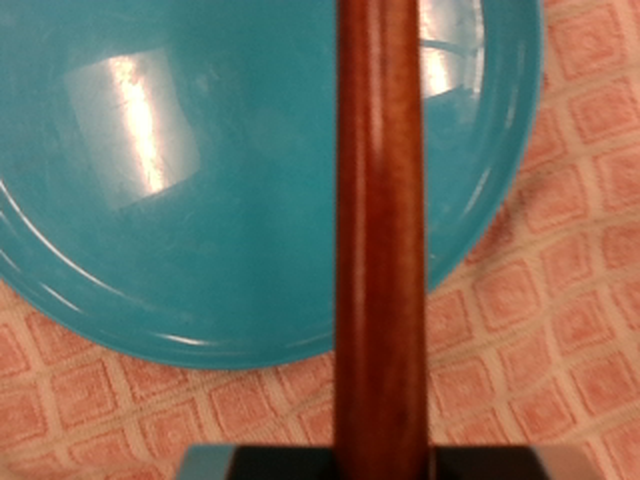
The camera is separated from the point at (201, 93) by 7.0 inches.
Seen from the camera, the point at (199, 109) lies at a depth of 7.0 inches.
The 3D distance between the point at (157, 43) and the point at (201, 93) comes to 0.7 inches.
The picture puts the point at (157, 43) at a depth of 7.0 inches.
